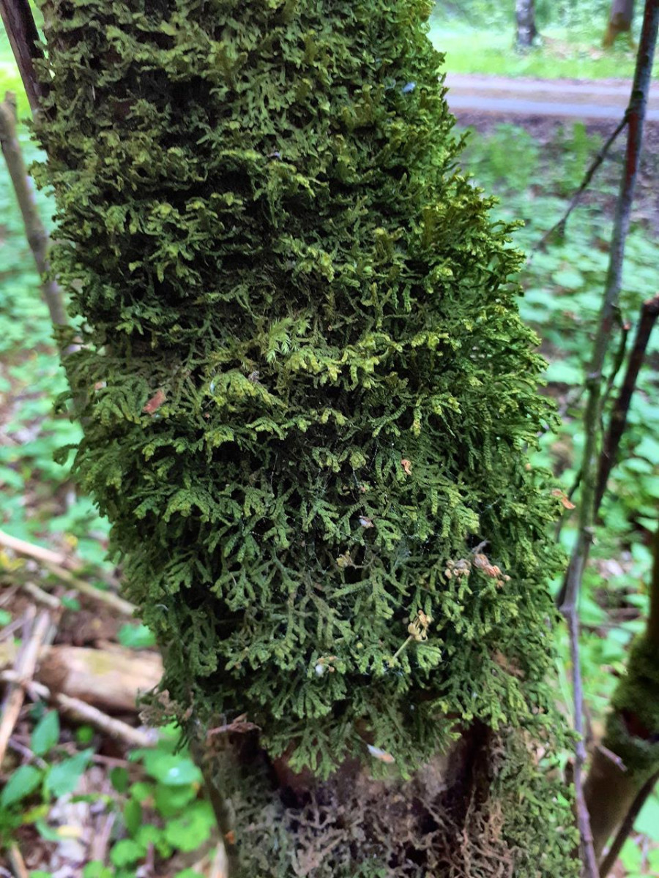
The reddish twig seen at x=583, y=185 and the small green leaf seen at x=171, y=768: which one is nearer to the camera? The reddish twig.
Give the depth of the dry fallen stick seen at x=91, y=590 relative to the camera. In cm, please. 71.3 centimeters.
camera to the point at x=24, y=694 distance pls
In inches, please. 25.1 inches.
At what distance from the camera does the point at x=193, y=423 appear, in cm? 29.6 centimeters.
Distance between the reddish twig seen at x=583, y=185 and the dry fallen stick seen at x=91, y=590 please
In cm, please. 59.4 centimeters.
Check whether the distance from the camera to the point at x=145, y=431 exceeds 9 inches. Yep.
